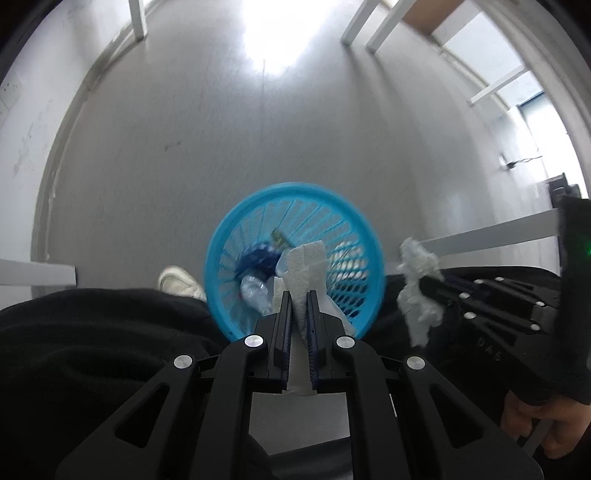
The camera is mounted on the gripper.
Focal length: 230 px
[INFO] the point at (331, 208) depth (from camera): 34.3 centimetres.
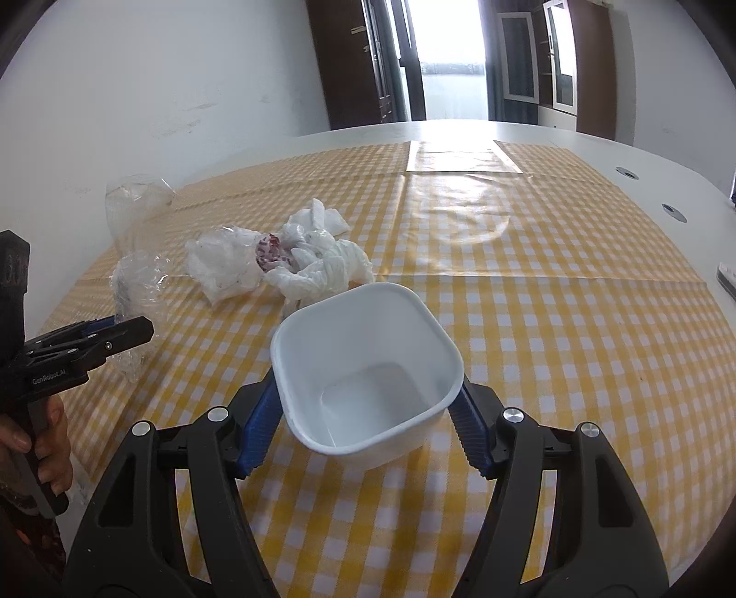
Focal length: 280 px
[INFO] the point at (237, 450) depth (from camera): 6.4 centimetres.
